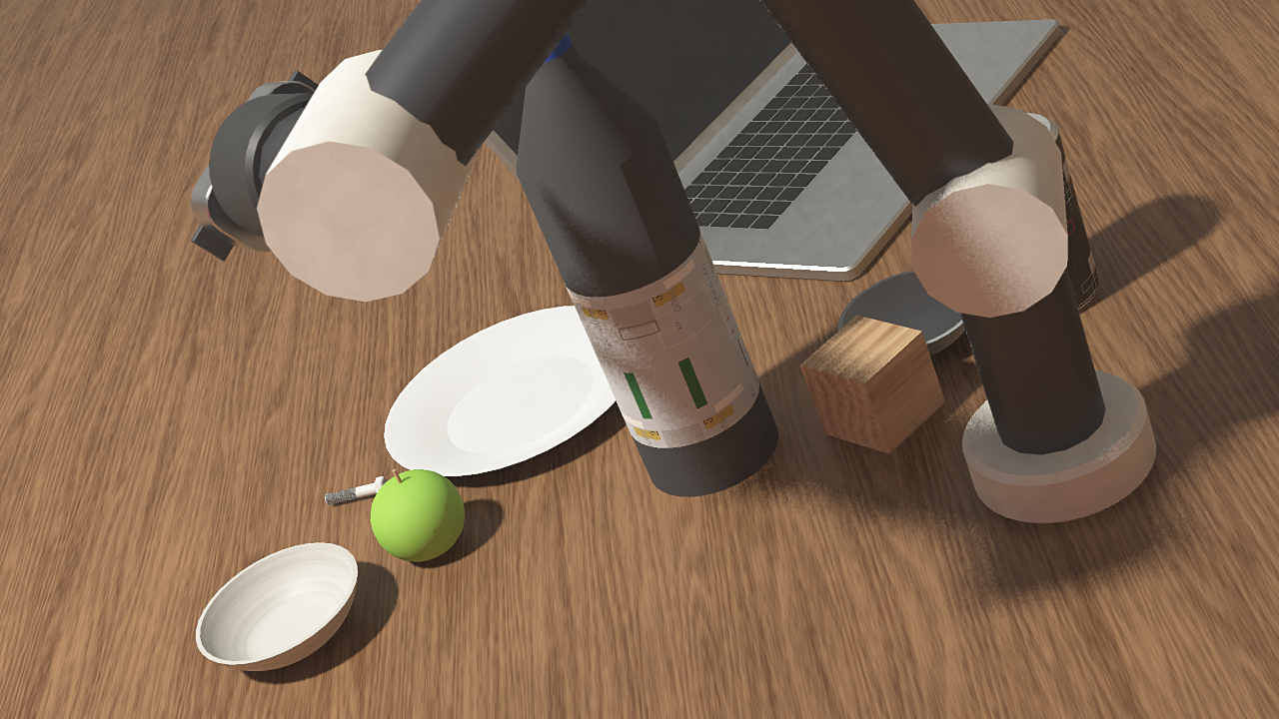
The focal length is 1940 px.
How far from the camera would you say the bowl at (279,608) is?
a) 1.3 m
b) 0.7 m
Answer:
a
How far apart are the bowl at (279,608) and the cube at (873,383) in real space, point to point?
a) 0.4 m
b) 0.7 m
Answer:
a
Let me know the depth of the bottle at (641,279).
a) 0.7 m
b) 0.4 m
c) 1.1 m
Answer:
c
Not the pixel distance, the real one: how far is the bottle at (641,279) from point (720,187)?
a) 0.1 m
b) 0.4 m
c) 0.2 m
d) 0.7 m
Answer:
b
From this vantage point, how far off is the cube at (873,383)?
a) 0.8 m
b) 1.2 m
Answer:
b
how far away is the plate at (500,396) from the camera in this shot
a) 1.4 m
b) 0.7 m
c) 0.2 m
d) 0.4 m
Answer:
a
